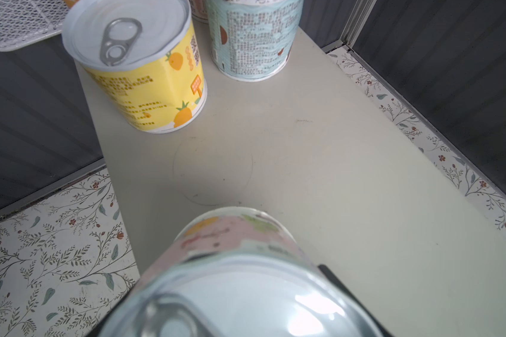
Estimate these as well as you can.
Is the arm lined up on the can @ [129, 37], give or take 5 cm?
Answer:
no
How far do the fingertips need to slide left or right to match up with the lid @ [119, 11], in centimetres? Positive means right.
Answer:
-7.0
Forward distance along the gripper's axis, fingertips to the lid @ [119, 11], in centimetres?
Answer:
8.9
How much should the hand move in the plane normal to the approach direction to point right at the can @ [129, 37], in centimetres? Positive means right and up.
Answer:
[-6.0, 9.6]
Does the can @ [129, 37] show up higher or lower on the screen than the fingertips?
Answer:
higher
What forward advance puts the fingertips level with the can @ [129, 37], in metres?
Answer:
0.072
